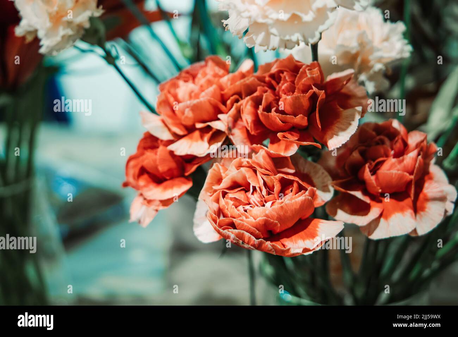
What's the overall length of the red-orange flower bloom located at (x=267, y=204) in centimetres? Number only.
6.9
Please estimate how far the cream colored carnation located at (x=360, y=46) lies from the red-orange flower bloom located at (x=267, y=204). In centimetres, please. Number only.
10.4
What's the as-the-crow-flies distance from the orange petal with white edge located at (x=392, y=218) to the petal with frilly edge located at (x=305, y=236) in centimetres? Number only.
4.8
What length does the cream colored carnation located at (x=360, y=46) have in centimetres? Number only.
6.4
